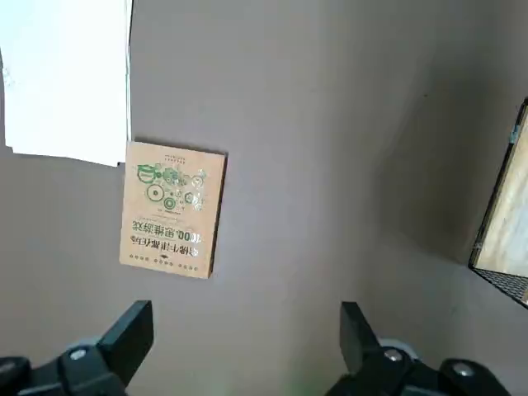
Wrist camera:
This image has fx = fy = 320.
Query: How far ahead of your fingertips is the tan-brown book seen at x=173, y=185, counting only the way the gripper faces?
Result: 16.2 in
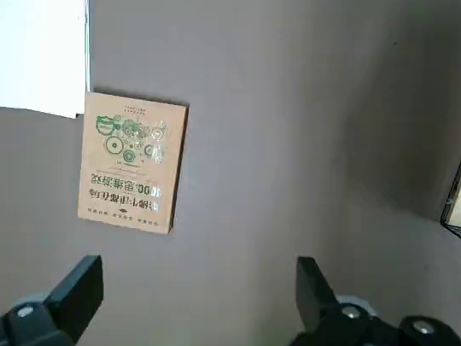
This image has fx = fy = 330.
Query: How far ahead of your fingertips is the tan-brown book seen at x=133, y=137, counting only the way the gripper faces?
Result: 16.4 in
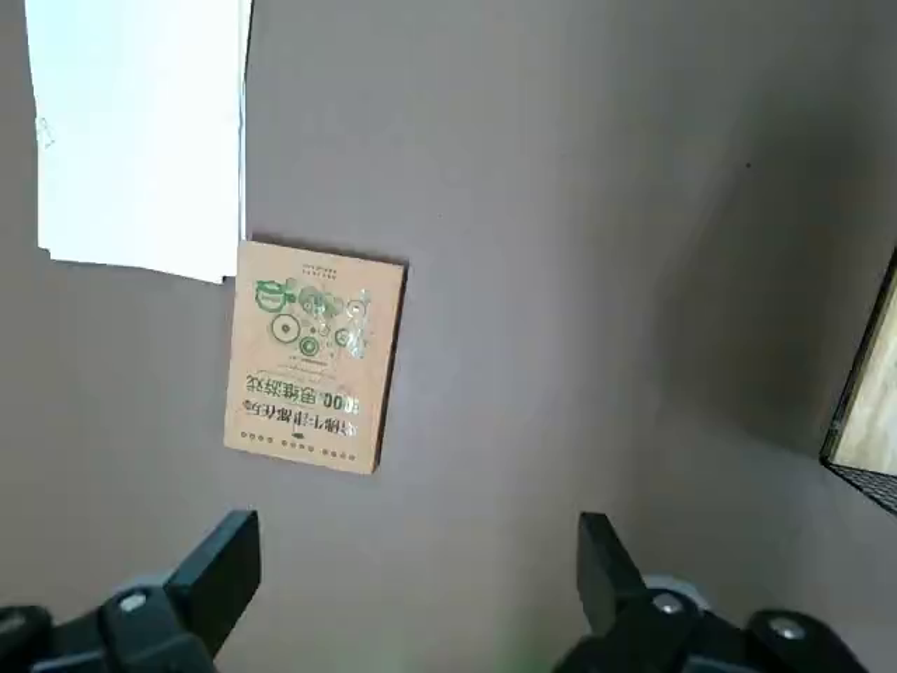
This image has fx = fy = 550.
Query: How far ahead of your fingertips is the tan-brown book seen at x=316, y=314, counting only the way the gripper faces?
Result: 16.4 in
